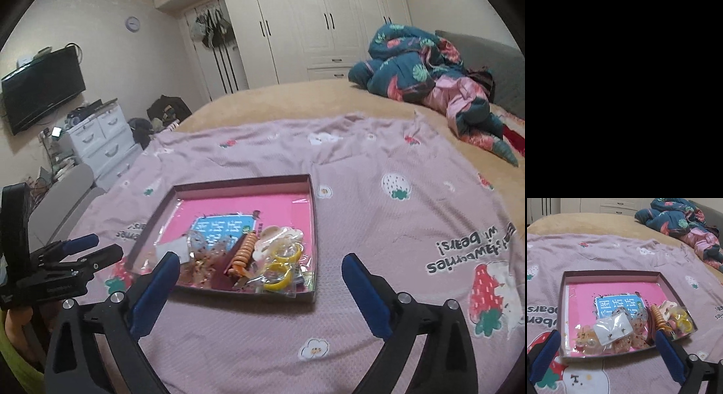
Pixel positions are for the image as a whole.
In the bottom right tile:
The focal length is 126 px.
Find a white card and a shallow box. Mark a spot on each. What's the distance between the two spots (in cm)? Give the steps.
White card: pixel (613, 329), depth ≈ 21.6 cm
Shallow box: pixel (613, 274), depth ≈ 35.9 cm
Offset across the image ≈ 12.4 cm
Depth offset = 35.9 − 21.6 = 14.3 cm
Distance = √(offset across the image² + depth offset²) = √(12.4² + 14.3²) = 18.9 cm
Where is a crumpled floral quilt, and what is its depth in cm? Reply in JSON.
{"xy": [675, 215], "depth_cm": 88.2}
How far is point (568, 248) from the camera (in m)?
0.46
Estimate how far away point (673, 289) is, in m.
0.33
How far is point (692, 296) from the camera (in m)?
0.36
